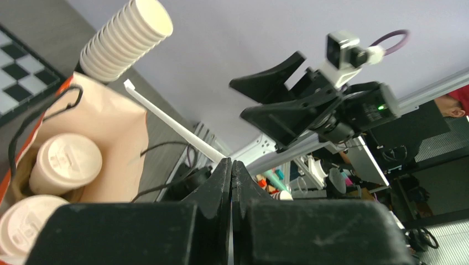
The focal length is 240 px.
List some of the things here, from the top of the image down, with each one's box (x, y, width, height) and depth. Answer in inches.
- white paper cup stack: [80, 0, 93, 82]; 17.0 in
- black white checkered board: [0, 25, 65, 101]; 19.2 in
- brown paper bag: [0, 73, 148, 130]; 13.7 in
- white lidded cup: [29, 133, 73, 62]; 14.3 in
- white lidded cup: [0, 195, 69, 61]; 12.1 in

